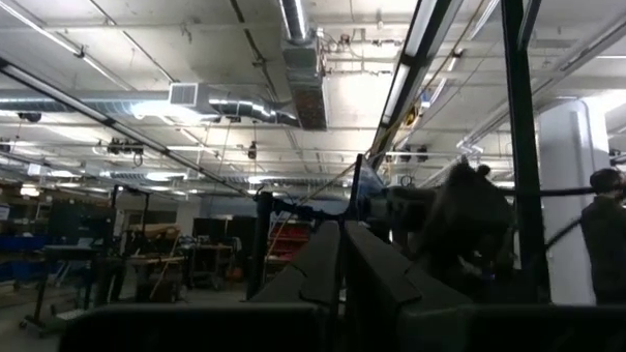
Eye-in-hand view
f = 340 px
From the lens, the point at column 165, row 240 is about 5028 mm away.
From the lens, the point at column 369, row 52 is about 3101 mm away.
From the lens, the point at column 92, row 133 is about 5160 mm away.
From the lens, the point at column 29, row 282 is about 4810 mm away.
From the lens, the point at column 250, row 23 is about 2937 mm away.
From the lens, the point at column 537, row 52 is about 2928 mm away.
